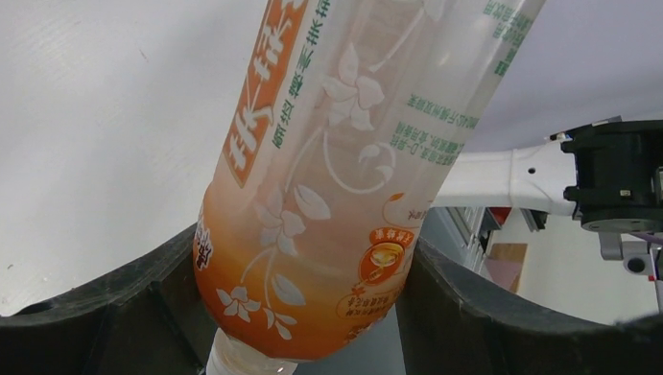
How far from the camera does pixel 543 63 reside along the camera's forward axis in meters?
0.650

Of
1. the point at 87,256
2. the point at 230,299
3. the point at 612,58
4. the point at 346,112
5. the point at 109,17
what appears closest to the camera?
the point at 346,112

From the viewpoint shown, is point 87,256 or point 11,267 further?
point 87,256

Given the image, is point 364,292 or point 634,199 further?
point 634,199

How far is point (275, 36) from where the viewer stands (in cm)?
8.5

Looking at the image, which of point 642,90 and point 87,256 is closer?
point 87,256

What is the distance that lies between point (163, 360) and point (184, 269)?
0.022m

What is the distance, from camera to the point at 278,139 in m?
0.086

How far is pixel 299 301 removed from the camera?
9.5 cm

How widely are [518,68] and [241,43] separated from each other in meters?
0.436

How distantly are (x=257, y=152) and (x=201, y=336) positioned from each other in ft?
0.212

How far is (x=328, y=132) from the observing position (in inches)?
3.23

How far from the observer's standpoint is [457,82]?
78 millimetres

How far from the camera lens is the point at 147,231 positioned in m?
0.421

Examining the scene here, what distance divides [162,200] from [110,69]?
143mm

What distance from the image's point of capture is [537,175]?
38.3 centimetres

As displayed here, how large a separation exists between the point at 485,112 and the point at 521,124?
6.3cm

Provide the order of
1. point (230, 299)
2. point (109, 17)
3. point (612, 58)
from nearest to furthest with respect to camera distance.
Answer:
point (230, 299) < point (109, 17) < point (612, 58)

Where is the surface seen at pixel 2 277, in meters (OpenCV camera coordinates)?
(-0.268, 0.073, 0.328)

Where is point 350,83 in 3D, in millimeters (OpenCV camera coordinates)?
(4, -19, 78)

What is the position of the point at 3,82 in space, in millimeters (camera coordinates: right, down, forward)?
(-279, -89, 341)

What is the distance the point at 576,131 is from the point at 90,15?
47.9cm

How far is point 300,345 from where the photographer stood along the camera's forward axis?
0.101 m
